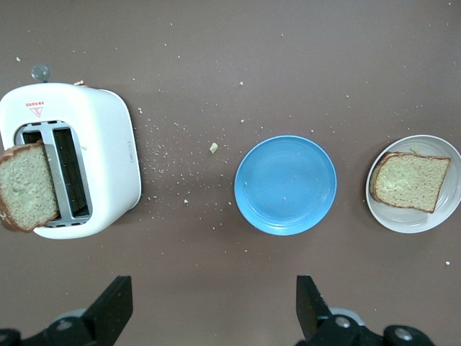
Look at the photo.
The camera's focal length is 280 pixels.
Looking down the gripper's axis, how far ahead of the tips is the toaster at (x=100, y=143)? [cm] Roughly is fine. Leave out the unit.
23
How far should the hand move laterally to line up with the toaster at (x=100, y=143)? [cm] Roughly is fine. Leave out the unit. Count right as positive.
-18
Where is the toaster at (x=100, y=143) vertically relative to where my hand is pointing, in the wrist camera image? [cm] Roughly is fine. Leave out the unit. Positive means down.
-9
